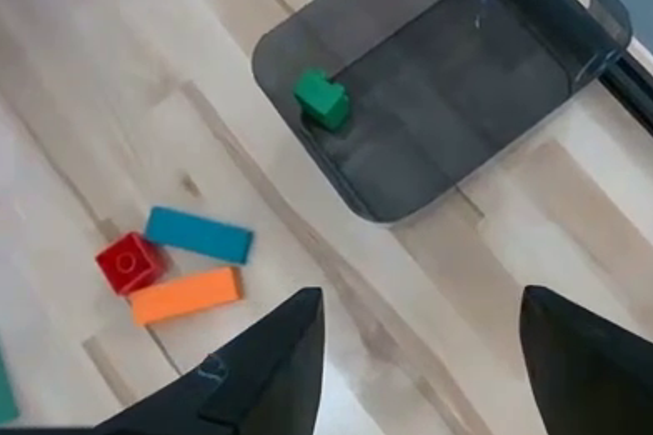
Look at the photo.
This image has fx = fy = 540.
In 'from the camera, the small green cube at x=322, y=95 is on the ___ of the orange bar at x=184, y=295', which option is incorrect, right or left?
left
Is the red cube at x=132, y=262 lost if only the left half of the frame is kept?
no
To increase the gap between the small green cube at x=322, y=95 and the orange bar by moving only the small green cube at x=322, y=95, do I sweep it left or right in the image?
right
After rotating the image 180 degrees, would the red cube at x=132, y=262 be shown higher than the small green cube at x=322, y=95?
yes
